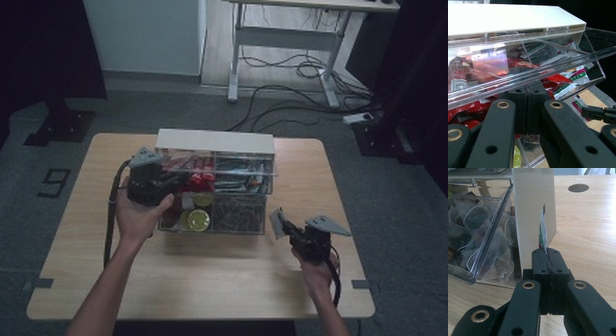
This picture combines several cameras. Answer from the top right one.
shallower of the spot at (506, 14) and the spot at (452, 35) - The spot at (452, 35).
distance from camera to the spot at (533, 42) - 19.1 cm.
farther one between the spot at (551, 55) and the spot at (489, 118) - The spot at (551, 55).
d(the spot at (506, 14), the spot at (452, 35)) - 8.7 cm.
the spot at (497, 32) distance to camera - 15.8 cm.
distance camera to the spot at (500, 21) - 17.1 cm.
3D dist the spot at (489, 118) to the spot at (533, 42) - 14.5 cm.
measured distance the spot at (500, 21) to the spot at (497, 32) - 2.1 cm.
